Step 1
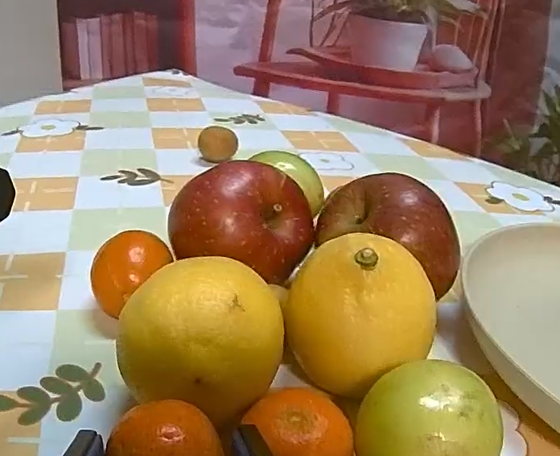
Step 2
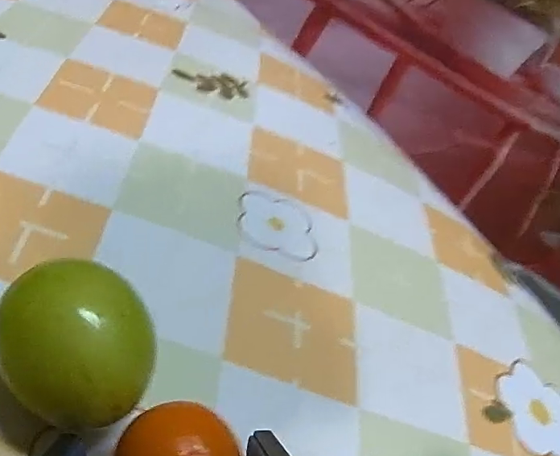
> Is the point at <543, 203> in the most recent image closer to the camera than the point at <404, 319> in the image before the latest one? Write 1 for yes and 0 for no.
0
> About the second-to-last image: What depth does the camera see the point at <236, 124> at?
About 20.9 inches.
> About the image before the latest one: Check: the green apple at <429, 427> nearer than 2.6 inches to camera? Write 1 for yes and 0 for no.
0
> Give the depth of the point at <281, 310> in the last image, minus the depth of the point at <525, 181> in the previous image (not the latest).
-10.0 inches.
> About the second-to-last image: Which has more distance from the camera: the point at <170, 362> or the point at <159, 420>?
The point at <170, 362>.
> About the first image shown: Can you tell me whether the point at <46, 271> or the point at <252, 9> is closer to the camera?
The point at <46, 271>.
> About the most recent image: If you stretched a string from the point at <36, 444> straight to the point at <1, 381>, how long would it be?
About 0.9 inches.
